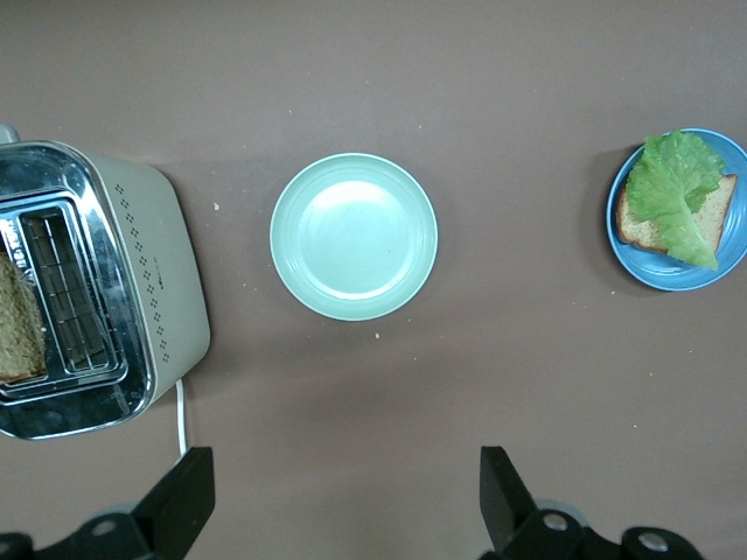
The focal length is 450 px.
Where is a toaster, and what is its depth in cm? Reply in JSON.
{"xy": [95, 228], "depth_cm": 36.9}
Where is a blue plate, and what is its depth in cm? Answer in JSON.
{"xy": [660, 271], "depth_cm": 57.3}
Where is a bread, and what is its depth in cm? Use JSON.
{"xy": [21, 331], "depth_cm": 37.8}
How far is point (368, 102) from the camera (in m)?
0.539
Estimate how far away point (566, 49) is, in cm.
54.1
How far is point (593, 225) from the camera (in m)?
0.574
